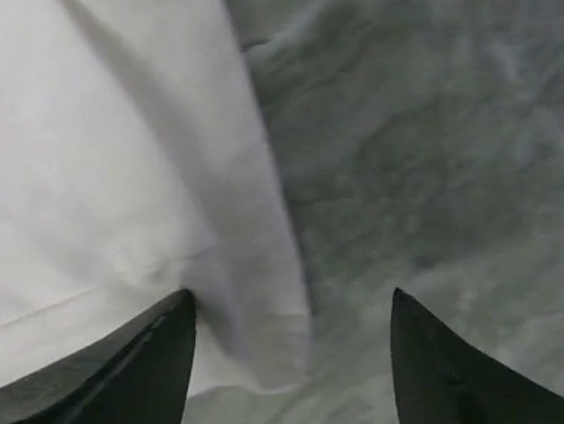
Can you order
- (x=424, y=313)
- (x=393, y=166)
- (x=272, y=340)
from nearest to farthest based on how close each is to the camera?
(x=424, y=313), (x=393, y=166), (x=272, y=340)

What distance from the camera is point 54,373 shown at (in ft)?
0.308

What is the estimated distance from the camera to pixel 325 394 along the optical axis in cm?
17.6

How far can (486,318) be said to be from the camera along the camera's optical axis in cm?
16.7

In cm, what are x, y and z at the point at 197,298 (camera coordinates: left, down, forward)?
(2.2, 2.3, 15.7)

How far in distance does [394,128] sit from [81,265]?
3.31 inches

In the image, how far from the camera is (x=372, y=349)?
16.9 cm

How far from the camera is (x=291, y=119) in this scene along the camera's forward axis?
0.137m

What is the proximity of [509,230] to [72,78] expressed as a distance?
113mm

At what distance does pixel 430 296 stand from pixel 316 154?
5.4 cm

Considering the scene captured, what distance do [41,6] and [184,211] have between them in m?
0.053

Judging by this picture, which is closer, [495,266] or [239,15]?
[239,15]

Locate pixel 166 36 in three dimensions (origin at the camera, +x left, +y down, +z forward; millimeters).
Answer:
(24, -37, 127)

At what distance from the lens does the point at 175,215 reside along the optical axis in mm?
146

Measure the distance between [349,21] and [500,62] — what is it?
37 mm

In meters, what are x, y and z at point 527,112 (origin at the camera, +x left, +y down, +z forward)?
(-0.059, -0.024, 0.140)

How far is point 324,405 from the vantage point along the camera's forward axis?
17.7 cm

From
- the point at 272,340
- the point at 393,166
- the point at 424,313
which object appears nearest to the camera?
the point at 424,313

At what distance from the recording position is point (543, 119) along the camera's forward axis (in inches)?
5.56

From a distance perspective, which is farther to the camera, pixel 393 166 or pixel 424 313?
pixel 393 166

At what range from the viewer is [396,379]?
13.8 centimetres

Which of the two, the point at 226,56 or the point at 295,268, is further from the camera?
the point at 295,268

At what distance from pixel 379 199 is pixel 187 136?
0.162ft
